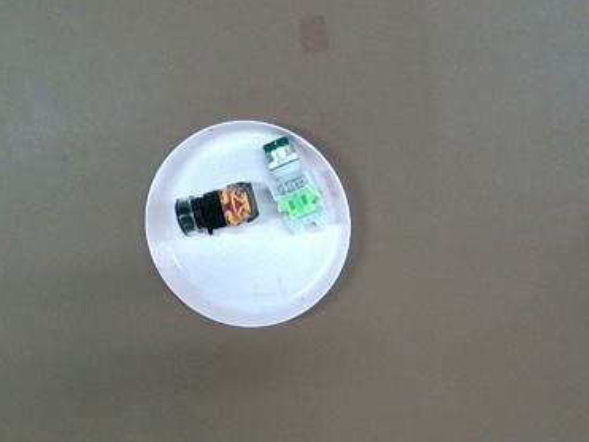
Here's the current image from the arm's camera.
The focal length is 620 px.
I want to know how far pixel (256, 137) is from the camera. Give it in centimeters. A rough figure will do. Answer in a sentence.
The distance from the camera to pixel (256, 137) is 55 cm.
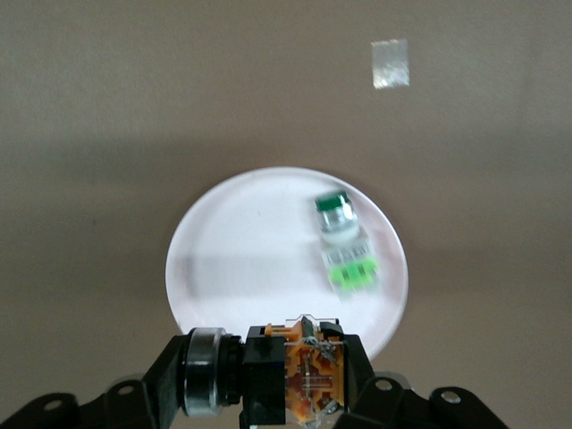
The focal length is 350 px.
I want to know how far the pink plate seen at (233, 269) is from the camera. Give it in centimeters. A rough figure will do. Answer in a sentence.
The distance from the camera to the pink plate seen at (233, 269) is 28 cm.
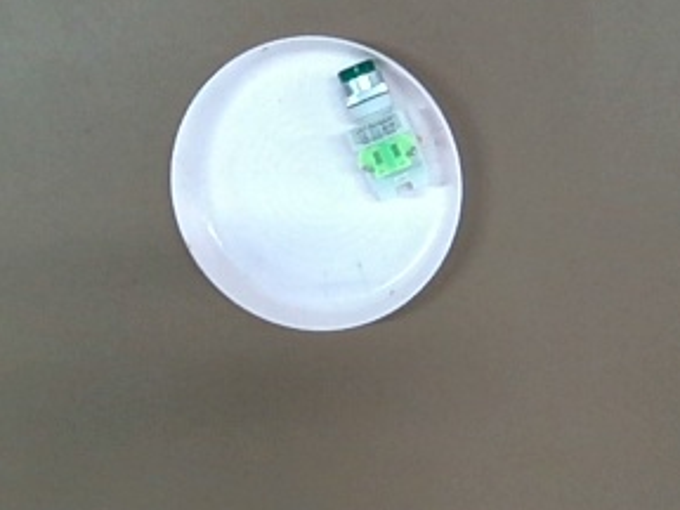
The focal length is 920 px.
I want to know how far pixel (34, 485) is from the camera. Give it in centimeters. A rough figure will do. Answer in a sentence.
The distance from the camera to pixel (34, 485) is 68 cm.
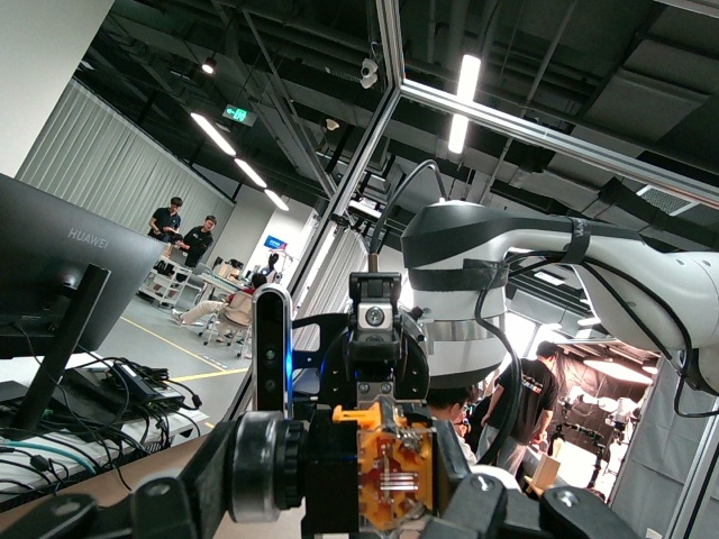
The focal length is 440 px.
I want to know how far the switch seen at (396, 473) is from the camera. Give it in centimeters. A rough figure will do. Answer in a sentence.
The distance from the camera to the switch seen at (396, 473) is 13 cm.
